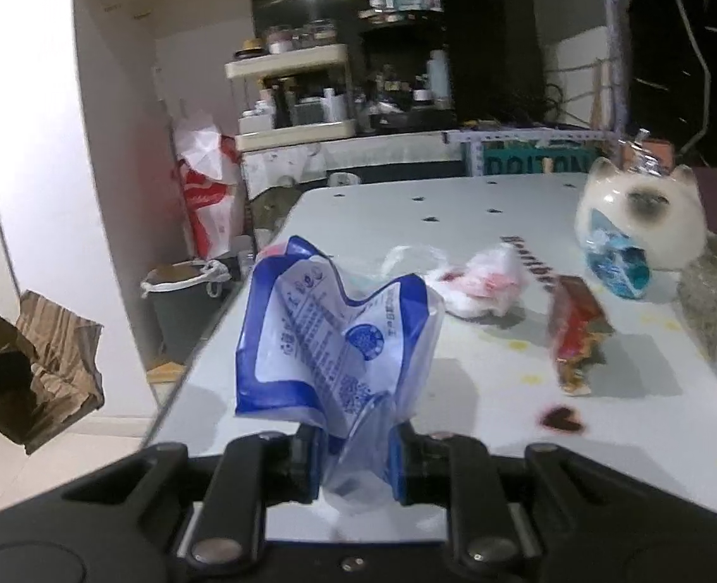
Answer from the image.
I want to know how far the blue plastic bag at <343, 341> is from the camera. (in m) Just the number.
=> 0.145
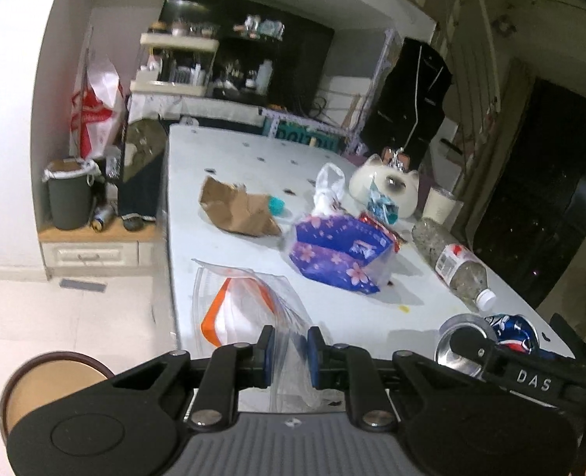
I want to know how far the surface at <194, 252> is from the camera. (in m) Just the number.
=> 0.307
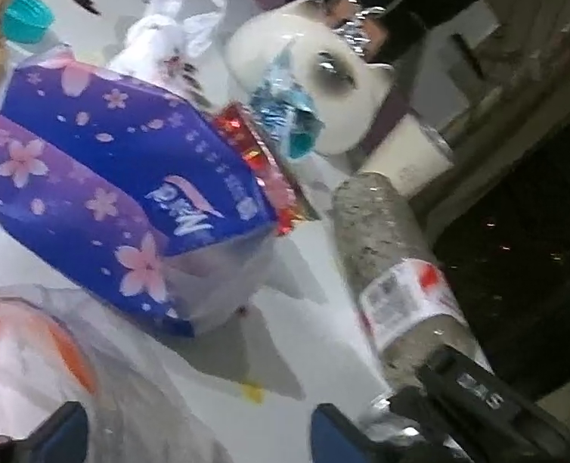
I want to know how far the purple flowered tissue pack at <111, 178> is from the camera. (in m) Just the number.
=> 0.193
